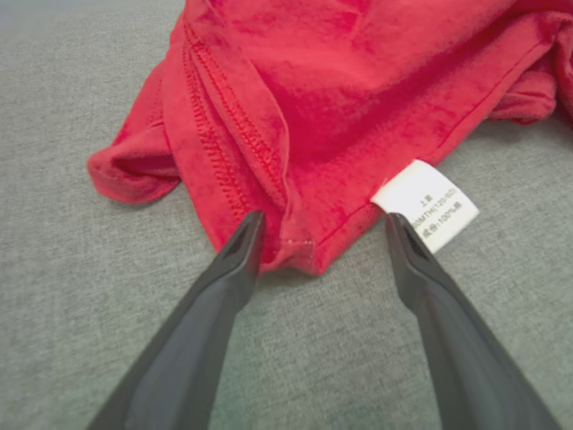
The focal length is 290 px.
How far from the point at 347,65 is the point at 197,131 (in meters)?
0.065

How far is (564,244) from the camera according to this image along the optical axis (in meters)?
0.112

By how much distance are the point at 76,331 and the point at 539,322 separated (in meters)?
0.160

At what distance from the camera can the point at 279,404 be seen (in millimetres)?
88

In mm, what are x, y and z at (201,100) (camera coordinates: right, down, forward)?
(-33, -45, 115)

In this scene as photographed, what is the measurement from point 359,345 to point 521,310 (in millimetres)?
65

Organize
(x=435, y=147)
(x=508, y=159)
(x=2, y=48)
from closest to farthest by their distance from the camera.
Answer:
(x=435, y=147) → (x=508, y=159) → (x=2, y=48)

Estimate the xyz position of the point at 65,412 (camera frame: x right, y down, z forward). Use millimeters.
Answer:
(-63, 57, 87)

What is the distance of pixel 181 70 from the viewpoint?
12.2 cm

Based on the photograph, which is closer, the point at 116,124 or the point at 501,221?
the point at 501,221

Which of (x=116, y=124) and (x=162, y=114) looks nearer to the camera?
(x=162, y=114)

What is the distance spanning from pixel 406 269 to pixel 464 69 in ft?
0.323

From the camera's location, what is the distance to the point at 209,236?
0.362 feet

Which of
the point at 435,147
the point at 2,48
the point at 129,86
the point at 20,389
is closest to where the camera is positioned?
the point at 20,389

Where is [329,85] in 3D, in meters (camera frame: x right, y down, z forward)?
(0.017, -0.050, 0.110)

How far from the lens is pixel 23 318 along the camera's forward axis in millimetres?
100

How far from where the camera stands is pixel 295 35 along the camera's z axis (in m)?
0.125

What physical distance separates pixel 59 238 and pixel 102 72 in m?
0.114

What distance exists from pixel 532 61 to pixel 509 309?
0.351ft

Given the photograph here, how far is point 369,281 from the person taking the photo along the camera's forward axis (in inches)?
4.13

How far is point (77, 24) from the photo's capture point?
0.746 ft

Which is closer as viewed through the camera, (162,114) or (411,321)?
(411,321)

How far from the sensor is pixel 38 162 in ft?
0.444
